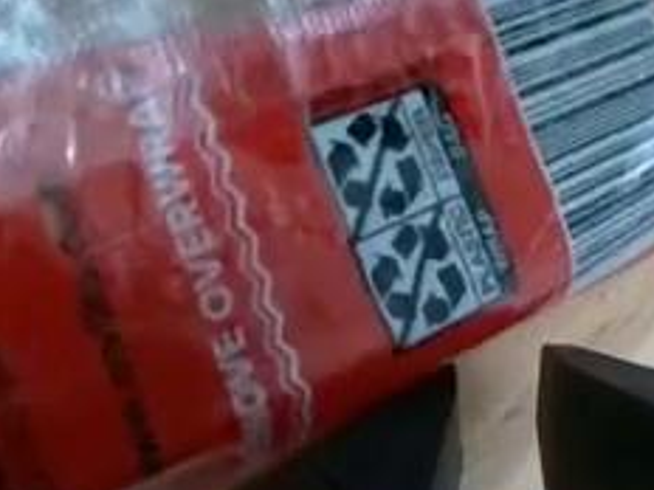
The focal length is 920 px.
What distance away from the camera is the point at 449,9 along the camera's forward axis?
0.088 meters

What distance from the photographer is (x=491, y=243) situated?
8.9 centimetres

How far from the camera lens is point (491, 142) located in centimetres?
8.9

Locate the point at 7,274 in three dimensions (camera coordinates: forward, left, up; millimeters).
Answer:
(69, 23, -2)

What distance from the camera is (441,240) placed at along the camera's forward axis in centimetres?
8.7

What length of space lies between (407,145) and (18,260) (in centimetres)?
3.6

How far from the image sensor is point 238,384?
0.253ft

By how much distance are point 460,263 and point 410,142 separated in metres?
0.013

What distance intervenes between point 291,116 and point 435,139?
0.050 ft

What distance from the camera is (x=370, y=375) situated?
0.083 meters

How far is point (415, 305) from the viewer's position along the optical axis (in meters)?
0.085

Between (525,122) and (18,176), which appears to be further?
(525,122)

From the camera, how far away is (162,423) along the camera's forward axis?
7.4 cm

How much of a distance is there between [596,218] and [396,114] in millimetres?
27

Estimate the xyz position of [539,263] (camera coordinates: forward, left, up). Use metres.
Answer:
(0.092, -0.022, -0.002)

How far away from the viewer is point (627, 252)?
9.9 cm

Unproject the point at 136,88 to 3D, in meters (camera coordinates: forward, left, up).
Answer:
(0.073, 0.015, 0.012)

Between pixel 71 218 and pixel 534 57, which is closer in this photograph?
pixel 71 218

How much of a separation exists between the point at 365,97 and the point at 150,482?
0.038 metres

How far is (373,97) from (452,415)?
32 mm
